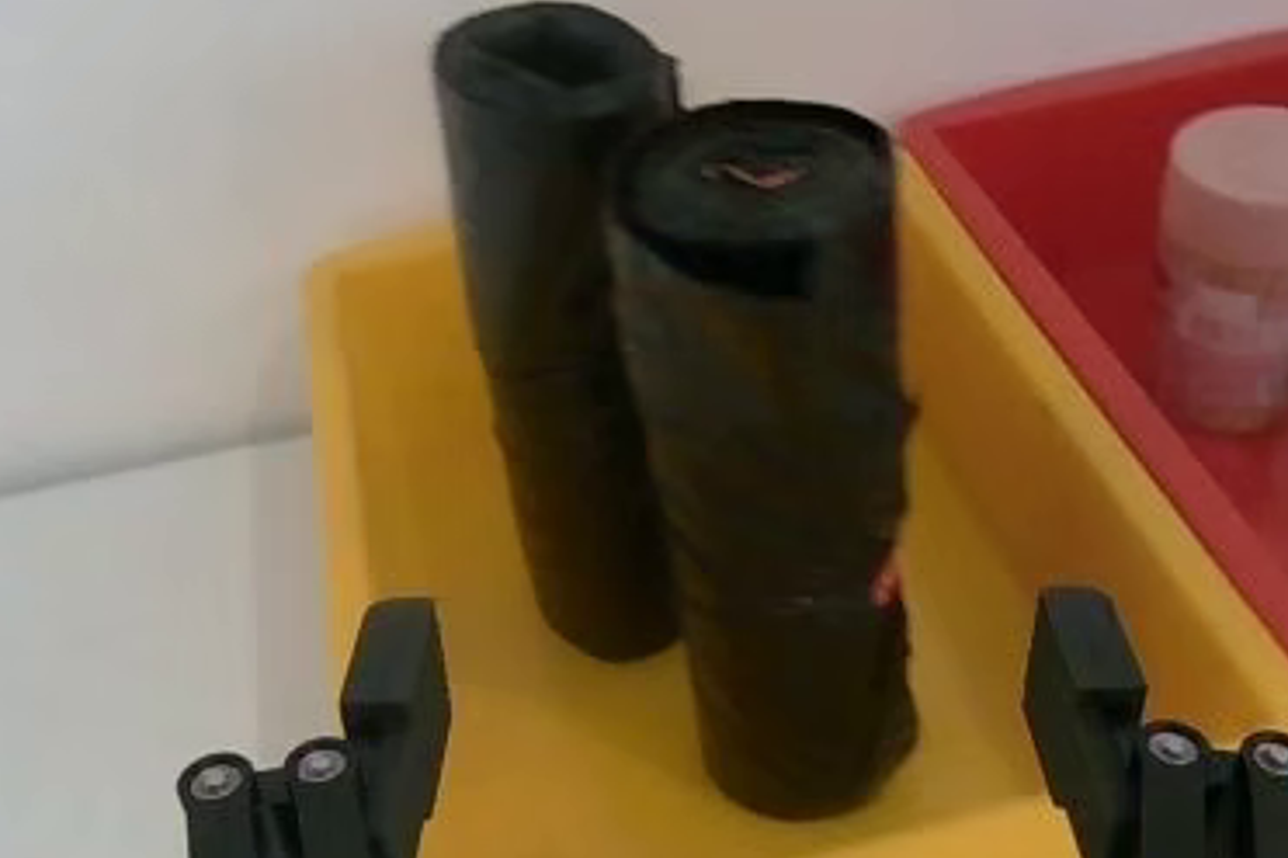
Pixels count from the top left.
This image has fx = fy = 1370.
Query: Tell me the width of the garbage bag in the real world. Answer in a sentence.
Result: My estimate is 4.7 cm.
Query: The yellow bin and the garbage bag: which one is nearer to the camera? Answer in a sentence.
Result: Pretty sure it's the garbage bag.
